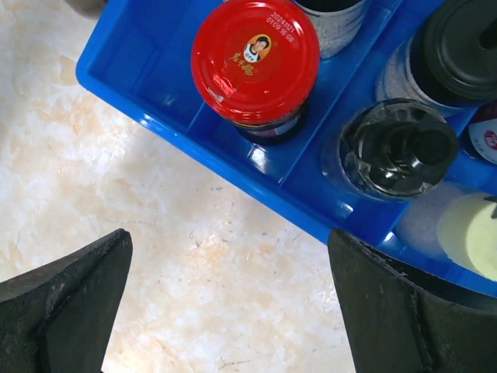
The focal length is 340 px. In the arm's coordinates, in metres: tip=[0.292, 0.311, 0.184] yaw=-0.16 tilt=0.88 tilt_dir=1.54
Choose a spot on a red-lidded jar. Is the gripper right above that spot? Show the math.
Red-lidded jar: at (255, 47)
Where the gripper would land: (260, 211)
Offset right in the picture ≈ 0.009 m
Offset up in the picture ≈ 0.092 m
Picture right, in the arm's axes = (cos(yaw), sin(yaw)) = (cos(-0.16), sin(-0.16)) = (0.987, -0.159)
Picture up, in the arm's axes = (-sin(yaw), cos(yaw)) = (0.159, 0.987)
Move = offset right × picture right + offset up × picture up = 0.009 × (0.987, -0.159) + 0.092 × (0.159, 0.987) = (0.024, 0.089) m
Goal = tip + move = (0.292, 0.311) + (0.024, 0.089) = (0.316, 0.400) m
Distance to move = √(0.024² + 0.089²) = 0.092 m
Lined up (within 0.02 m)? 0.092 ≥ 0.02, so no
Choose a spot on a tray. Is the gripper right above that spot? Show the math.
Tray: at (134, 62)
Where the gripper would land: (260, 211)
Offset right in the picture ≈ -0.106 m
Offset up in the picture ≈ 0.130 m
Picture right, in the arm's axes = (cos(yaw), sin(yaw)) = (cos(-0.16), sin(-0.16)) = (0.987, -0.159)
Picture up, in the arm's axes = (-sin(yaw), cos(yaw)) = (0.159, 0.987)
Move = offset right × picture right + offset up × picture up = -0.106 × (0.987, -0.159) + 0.130 × (0.159, 0.987) = (-0.084, 0.145) m
Goal = tip + move = (0.292, 0.311) + (-0.084, 0.145) = (0.208, 0.456) m
Distance to move = √((-0.084)² + 0.145²) = 0.168 m
Lined up (within 0.02 m)? 0.168 ≥ 0.02, so no
